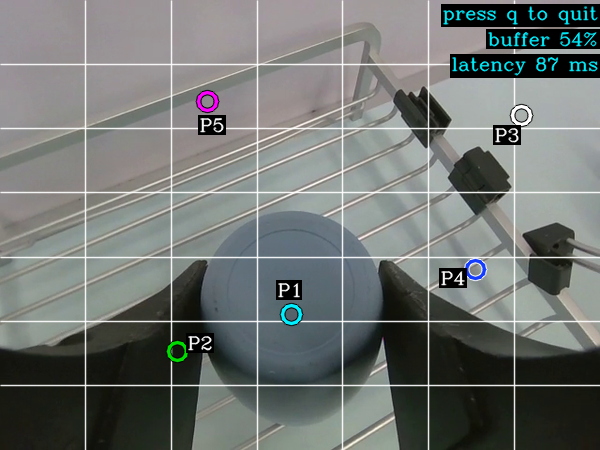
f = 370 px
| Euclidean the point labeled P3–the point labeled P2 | 35.1 cm. |
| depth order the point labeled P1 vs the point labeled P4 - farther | The point labeled P4. |
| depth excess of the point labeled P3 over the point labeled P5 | 6.1 cm. |
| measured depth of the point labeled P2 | 10.0 cm. |
